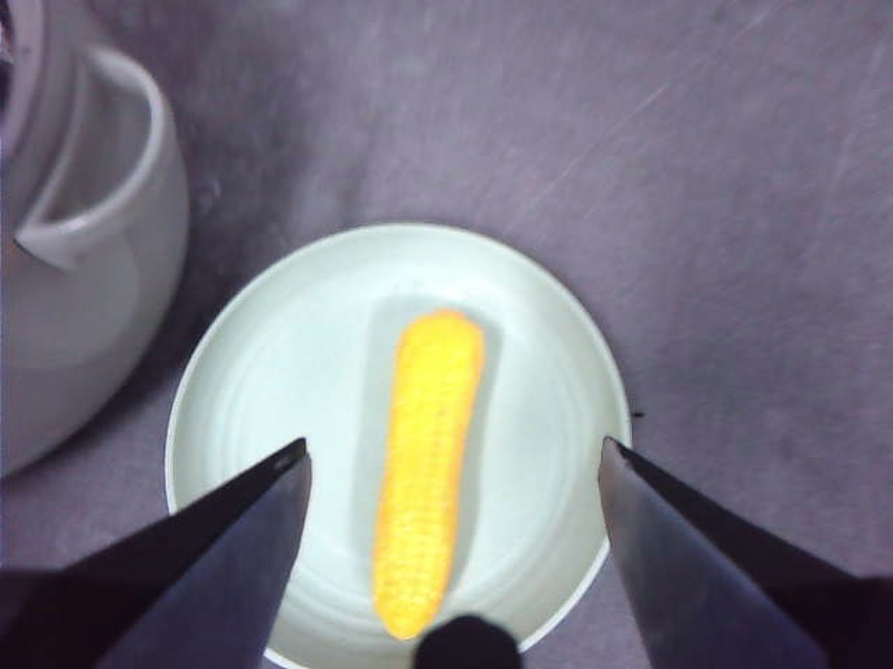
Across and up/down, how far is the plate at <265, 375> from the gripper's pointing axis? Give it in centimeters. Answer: left by 9.1 / down by 5.5
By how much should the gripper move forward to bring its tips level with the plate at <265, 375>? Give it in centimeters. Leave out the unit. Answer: 15.7
